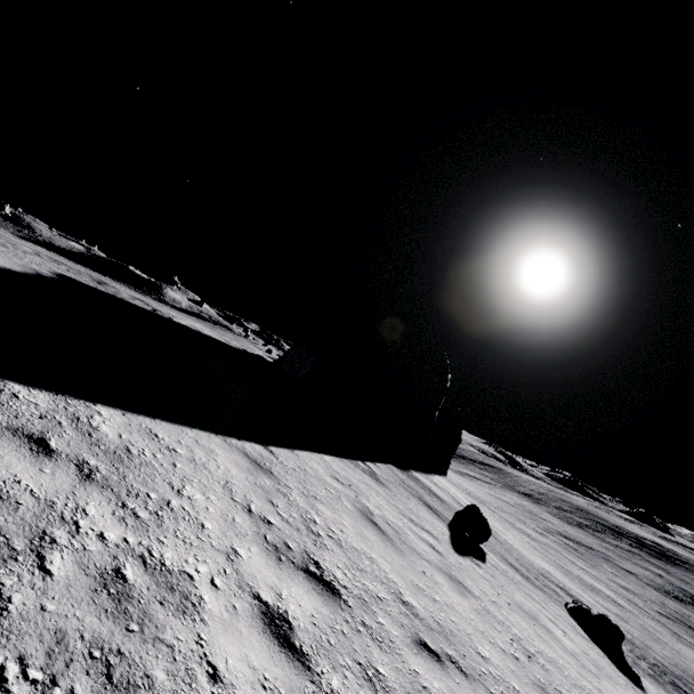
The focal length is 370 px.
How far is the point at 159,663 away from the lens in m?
1.94

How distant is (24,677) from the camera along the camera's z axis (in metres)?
1.53

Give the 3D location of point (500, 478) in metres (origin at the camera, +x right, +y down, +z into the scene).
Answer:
(27.90, 24.12, 65.96)

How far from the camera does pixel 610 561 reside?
114 feet

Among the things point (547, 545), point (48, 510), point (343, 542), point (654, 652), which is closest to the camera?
point (48, 510)

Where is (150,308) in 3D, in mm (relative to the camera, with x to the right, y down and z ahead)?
(-8849, -1666, 16566)

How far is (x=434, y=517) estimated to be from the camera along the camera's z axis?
10.7 m

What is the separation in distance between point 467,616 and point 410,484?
8.29m

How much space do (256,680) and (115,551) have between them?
1190mm

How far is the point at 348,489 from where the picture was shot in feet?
25.3

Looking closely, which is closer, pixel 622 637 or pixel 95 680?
pixel 95 680

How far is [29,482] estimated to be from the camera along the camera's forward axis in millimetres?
2466

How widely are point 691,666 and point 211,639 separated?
1016 inches

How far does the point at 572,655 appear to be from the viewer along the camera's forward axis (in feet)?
23.1

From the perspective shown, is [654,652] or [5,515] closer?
[5,515]

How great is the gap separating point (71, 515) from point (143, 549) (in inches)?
20.4

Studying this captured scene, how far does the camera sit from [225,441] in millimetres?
5593

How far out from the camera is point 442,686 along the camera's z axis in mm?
3409

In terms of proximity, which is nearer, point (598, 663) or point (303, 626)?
point (303, 626)

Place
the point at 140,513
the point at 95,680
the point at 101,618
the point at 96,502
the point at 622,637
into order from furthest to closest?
the point at 622,637 > the point at 140,513 > the point at 96,502 > the point at 101,618 > the point at 95,680

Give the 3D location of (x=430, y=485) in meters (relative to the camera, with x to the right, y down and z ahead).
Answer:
(4.16, 6.90, 18.00)

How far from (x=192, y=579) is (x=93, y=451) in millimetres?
1461

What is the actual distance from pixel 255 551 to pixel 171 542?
2.93ft
